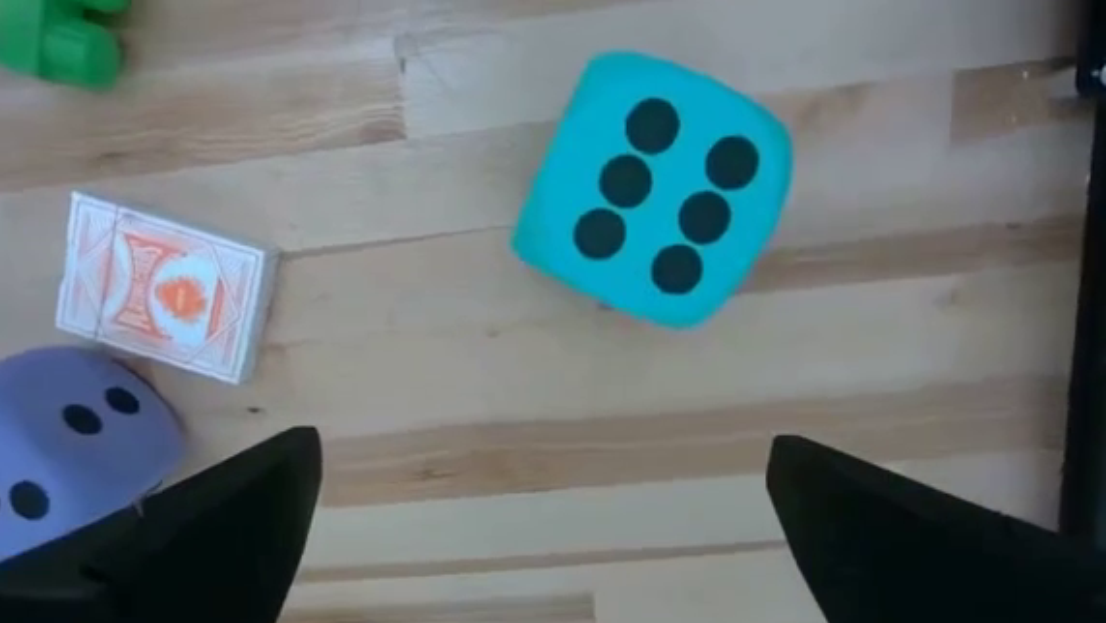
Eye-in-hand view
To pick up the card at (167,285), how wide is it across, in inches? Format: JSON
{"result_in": 2.5}

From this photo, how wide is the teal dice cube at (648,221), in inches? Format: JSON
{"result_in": 3.1}

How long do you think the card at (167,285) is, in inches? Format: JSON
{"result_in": 3.7}

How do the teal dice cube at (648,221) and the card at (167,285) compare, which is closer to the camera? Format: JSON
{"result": "teal dice cube"}

